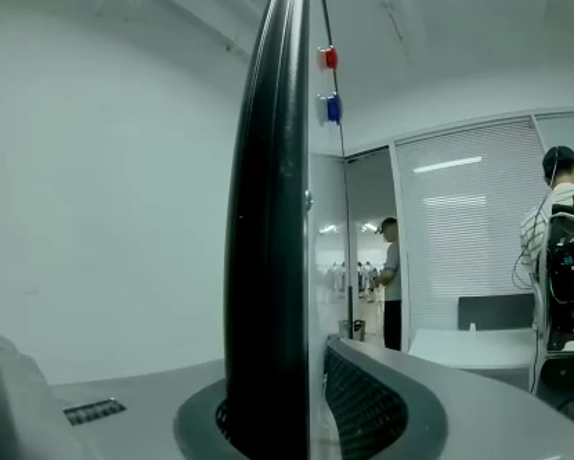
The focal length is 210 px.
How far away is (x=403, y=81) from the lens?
5.376 ft

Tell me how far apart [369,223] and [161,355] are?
1.99 meters

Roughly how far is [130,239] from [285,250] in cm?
142.9

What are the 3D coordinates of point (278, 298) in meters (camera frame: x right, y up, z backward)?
(-0.003, -0.022, -0.066)

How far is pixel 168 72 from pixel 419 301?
268.5 cm

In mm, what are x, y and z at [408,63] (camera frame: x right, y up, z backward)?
(1182, 1740, -1597)

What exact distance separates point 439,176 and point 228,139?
5.890ft

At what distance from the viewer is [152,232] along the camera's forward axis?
1.24 m

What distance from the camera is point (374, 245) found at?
6.070ft

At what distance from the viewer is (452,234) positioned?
128.3 centimetres

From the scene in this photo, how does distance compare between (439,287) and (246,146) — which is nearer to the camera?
(246,146)

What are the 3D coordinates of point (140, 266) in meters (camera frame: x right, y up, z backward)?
(-0.896, -0.214, -1.158)

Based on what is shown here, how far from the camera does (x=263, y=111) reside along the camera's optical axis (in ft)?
0.23

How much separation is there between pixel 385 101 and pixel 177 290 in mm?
2407

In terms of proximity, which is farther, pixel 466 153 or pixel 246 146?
pixel 466 153

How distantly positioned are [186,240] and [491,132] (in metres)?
2.46

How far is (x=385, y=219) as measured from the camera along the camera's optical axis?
5.894 feet

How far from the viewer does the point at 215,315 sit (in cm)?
145.1

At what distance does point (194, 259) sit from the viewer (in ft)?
4.65

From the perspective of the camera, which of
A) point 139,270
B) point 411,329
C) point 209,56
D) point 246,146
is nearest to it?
point 246,146

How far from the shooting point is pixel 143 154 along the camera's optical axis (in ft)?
4.06

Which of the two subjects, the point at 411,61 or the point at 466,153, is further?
the point at 411,61

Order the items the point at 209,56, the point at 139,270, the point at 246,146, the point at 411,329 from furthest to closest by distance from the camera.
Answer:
1. the point at 209,56
2. the point at 411,329
3. the point at 139,270
4. the point at 246,146
